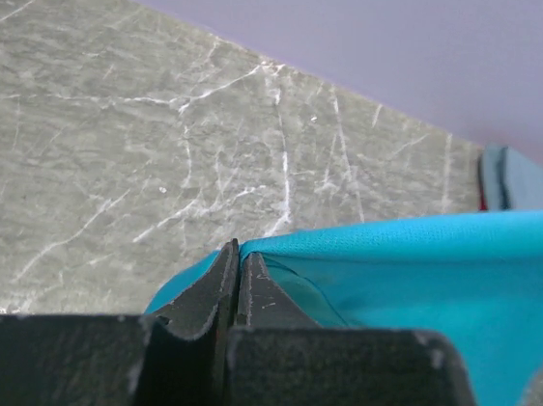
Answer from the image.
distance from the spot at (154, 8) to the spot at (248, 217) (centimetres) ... 33.0
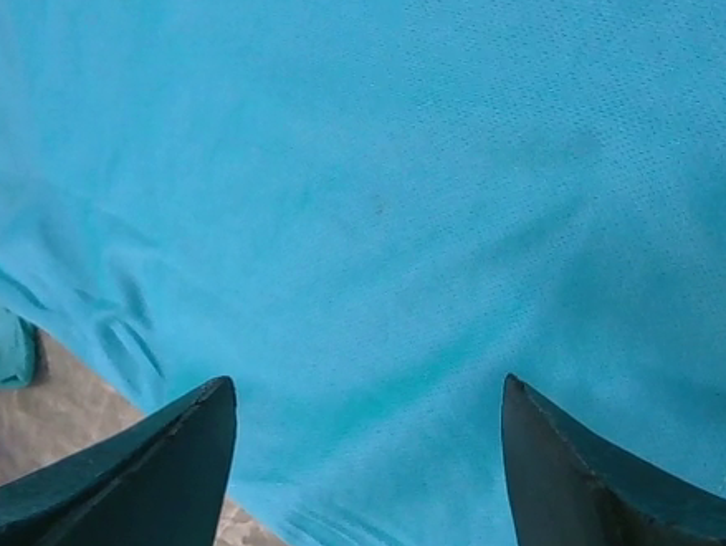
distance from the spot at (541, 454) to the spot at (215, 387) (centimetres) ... 6.8
